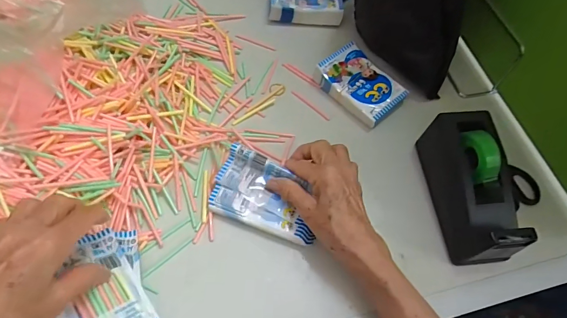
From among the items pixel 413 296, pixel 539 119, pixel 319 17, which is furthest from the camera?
pixel 539 119

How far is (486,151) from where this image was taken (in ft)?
1.121

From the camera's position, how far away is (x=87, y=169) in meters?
0.369

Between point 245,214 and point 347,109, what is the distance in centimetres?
18.9

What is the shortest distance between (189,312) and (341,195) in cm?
19.0

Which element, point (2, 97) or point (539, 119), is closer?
point (2, 97)

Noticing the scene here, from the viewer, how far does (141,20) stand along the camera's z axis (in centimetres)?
46.7

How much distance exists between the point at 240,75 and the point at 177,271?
260mm

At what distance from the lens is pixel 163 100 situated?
42.3 cm

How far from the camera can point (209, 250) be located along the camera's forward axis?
0.368m

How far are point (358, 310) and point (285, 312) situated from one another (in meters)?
0.071

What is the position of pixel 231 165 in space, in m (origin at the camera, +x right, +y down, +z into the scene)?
(-0.057, 0.007, 0.390)

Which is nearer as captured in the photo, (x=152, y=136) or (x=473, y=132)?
(x=473, y=132)

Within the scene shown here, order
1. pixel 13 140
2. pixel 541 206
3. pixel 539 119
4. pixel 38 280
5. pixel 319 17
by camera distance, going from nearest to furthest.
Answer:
1. pixel 38 280
2. pixel 13 140
3. pixel 541 206
4. pixel 319 17
5. pixel 539 119

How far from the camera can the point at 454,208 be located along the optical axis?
14.41 inches

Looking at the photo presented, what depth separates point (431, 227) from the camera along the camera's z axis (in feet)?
1.309

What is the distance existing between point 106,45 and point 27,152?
0.152 m

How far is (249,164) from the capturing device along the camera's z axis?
0.390 metres

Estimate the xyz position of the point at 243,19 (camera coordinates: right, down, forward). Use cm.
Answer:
(-6.0, -21.1, 53.4)

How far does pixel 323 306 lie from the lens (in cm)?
34.7

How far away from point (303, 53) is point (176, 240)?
12.04 inches

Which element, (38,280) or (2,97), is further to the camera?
(2,97)

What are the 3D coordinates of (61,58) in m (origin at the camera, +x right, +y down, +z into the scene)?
(-0.244, -0.111, 0.390)
